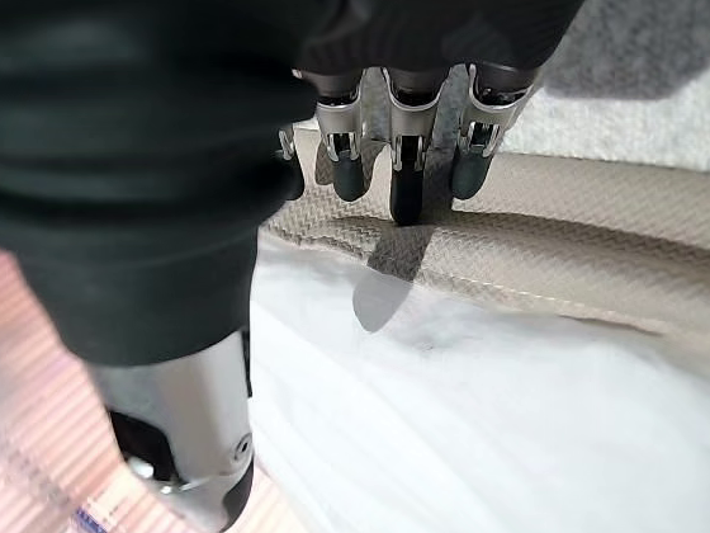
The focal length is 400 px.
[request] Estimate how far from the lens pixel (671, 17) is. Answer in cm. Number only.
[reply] 9.6
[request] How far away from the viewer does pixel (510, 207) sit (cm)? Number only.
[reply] 13.9
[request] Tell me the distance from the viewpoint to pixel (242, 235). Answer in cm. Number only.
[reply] 5.9
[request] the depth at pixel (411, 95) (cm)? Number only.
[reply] 12.6
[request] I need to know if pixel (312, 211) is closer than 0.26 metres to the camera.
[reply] Yes
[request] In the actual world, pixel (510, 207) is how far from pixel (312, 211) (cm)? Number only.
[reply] 8.4
